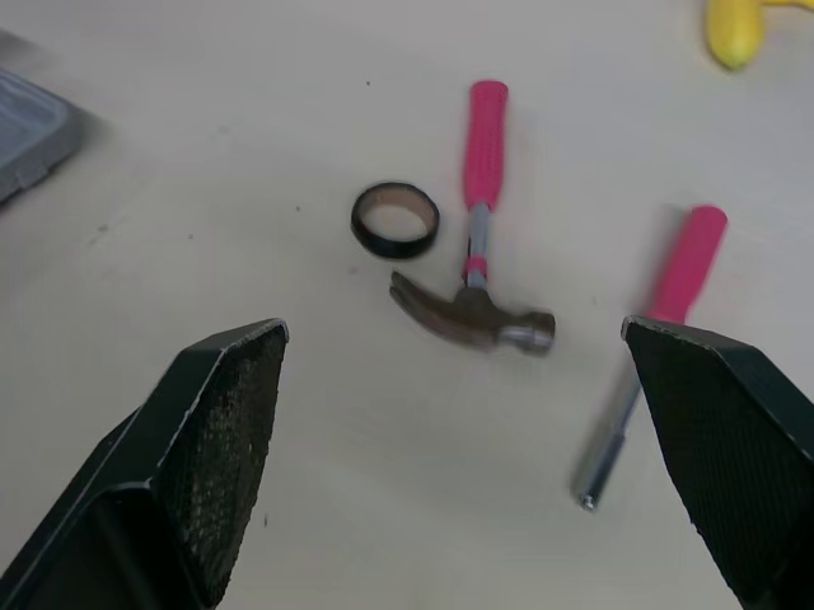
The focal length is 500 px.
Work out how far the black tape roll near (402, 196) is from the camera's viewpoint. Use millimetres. 252 millimetres or so.
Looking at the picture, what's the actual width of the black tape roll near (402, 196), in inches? About 1.7 inches across.
